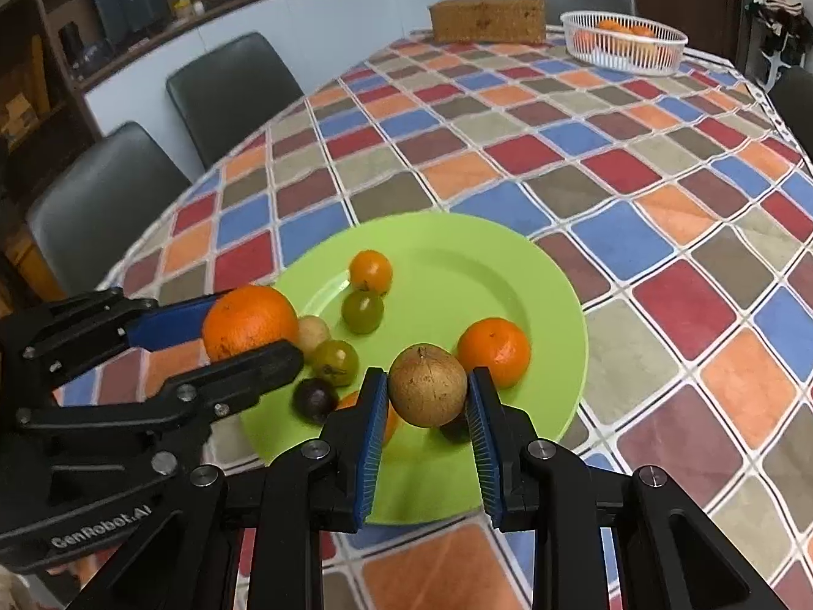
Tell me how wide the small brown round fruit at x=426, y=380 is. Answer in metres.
0.024 metres
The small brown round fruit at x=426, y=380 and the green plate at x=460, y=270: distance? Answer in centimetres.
15.9 centimetres
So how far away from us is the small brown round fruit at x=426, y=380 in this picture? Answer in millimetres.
111 millimetres
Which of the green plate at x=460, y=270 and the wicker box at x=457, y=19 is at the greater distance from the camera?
the wicker box
